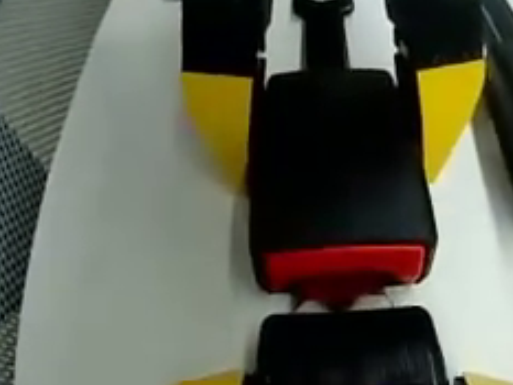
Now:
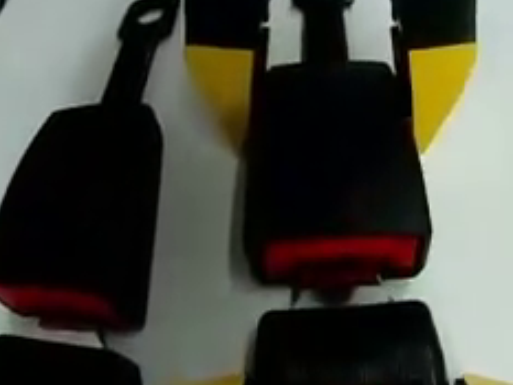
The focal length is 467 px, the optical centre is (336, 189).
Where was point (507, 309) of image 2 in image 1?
out of view
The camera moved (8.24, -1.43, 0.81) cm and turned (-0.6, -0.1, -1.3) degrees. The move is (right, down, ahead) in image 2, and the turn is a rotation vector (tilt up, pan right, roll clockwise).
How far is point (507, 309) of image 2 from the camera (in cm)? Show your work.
Match in image 1: out of view, so can't triangulate
Depth by eye ≈ 14.2 cm
